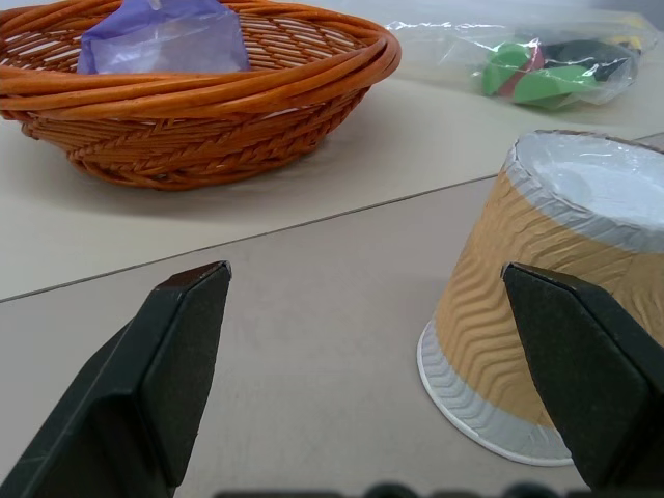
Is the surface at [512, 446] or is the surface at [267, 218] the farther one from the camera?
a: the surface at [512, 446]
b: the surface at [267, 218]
b
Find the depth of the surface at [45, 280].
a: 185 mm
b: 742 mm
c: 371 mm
a
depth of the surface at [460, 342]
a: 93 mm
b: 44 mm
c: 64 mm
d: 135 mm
d
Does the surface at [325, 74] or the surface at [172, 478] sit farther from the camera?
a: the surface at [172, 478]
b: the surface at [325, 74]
b
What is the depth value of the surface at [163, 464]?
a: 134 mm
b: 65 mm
b
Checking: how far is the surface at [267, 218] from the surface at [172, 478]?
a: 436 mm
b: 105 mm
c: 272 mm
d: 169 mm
d
